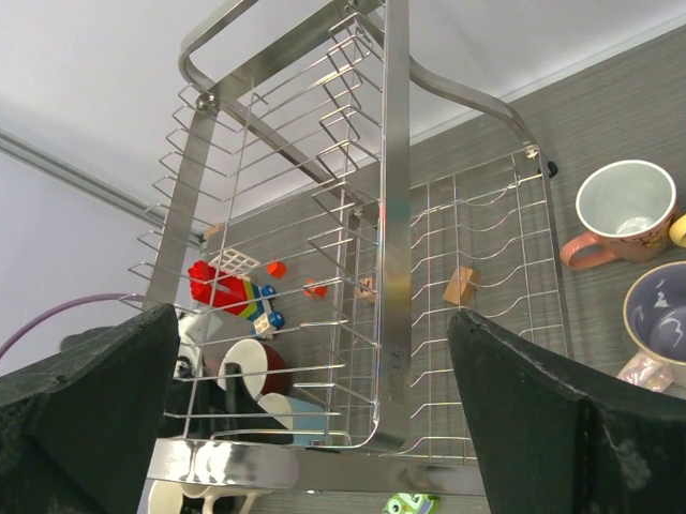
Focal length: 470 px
[request] What is the depth value of pixel (x=42, y=273), in cm?
[reply] 84.2cm
[request] Which of these two is further from the camera: pixel (x=467, y=236), pixel (x=159, y=164)?
[reply] Pixel (x=159, y=164)
[request] Find the real distance, not the image one, between pixel (x=42, y=273) and pixel (x=467, y=236). Use cm.
[reply] 76.6cm
[request] Please determine how far apart pixel (x=0, y=462) and pixel (x=166, y=227) are. Use cm.
[reply] 38.6cm
[request] Estimate the distance from the camera to pixel (x=166, y=227). Use cm.
[reply] 42.9cm
[request] How much distance lies between pixel (x=59, y=212) and pixel (x=159, y=164), point to point, in cm?
[reply] 22.2cm
[request] Pixel (x=0, y=462) and pixel (x=59, y=212): which one is nearer to the camera?
[reply] Pixel (x=0, y=462)
